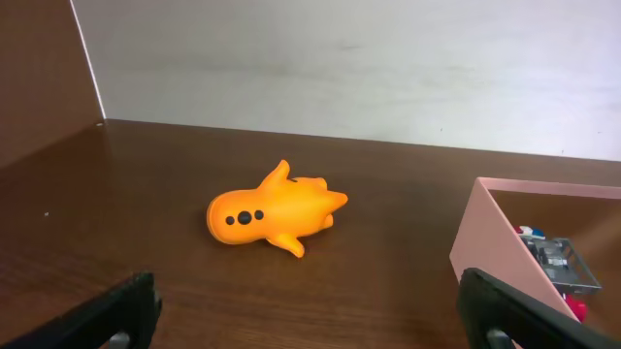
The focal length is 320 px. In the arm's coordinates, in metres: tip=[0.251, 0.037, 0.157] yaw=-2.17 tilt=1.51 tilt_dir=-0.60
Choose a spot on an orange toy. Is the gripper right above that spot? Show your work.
Orange toy: pixel (278, 212)
Going straight down, the gripper lands: below the image
Gap right in the image: about -0.030 m
Gap up in the image: about 0.195 m
Image right, in the arm's axes = (cos(yaw), sin(yaw)) = (cos(-2.17), sin(-2.17)) = (-0.564, -0.826)
Image up, in the arm's axes = (-sin(yaw), cos(yaw)) = (0.826, -0.564)
Move = gap right * image right + gap up * image up = -0.030 * (-0.564, -0.826) + 0.195 * (0.826, -0.564) = (0.178, -0.085) m
New position = tip + move = (0.251, 0.037) + (0.178, -0.085) = (0.429, -0.048) m
Distance to move = sqrt(0.178^2 + (-0.085)^2) = 0.197 m
Lined up (within 0.02 m)? 0.197 >= 0.02, so no
